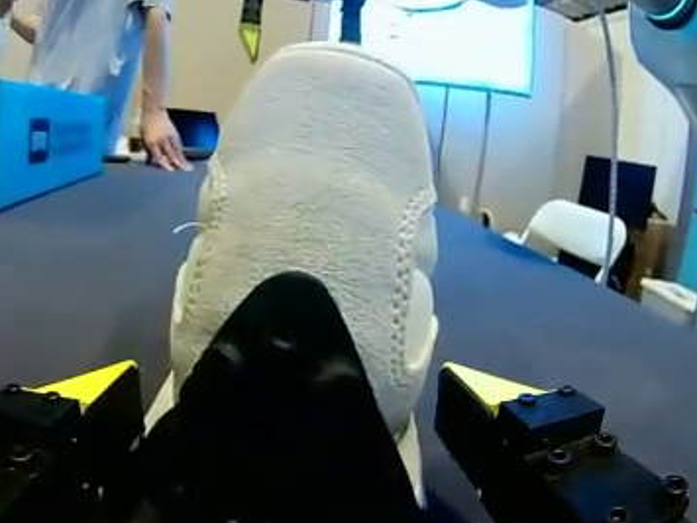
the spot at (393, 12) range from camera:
1.763 metres
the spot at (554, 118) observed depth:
2.279 metres
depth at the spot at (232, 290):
0.080 metres
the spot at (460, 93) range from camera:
2.133 metres
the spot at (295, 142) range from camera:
0.077 metres
